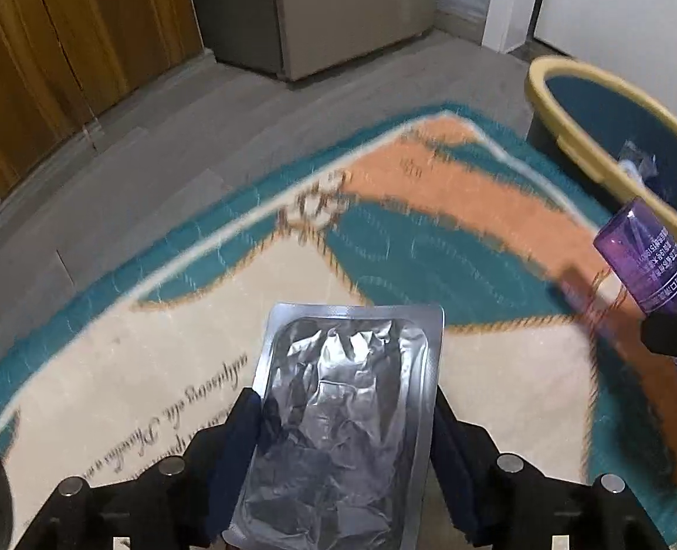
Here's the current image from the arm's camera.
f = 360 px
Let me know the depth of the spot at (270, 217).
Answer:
approximately 19.1 cm
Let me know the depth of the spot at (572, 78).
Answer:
approximately 28.2 cm
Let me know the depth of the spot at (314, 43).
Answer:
approximately 62.4 cm
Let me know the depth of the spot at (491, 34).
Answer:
approximately 83.2 cm
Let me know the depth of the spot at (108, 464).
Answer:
approximately 12.4 cm
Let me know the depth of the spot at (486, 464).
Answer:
approximately 7.3 cm
